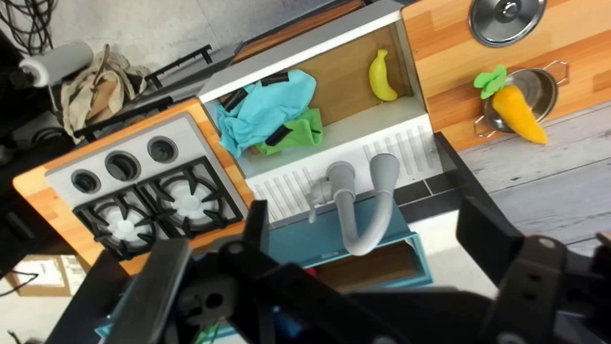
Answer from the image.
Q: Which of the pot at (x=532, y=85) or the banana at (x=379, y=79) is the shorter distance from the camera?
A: the pot
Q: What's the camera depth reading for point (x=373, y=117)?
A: approximately 621 millimetres
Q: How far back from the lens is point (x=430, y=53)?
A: approximately 494 millimetres
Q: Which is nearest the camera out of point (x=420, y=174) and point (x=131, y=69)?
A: point (x=420, y=174)
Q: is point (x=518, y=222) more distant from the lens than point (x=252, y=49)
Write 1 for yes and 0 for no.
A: 0
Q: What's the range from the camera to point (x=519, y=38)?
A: approximately 472 millimetres
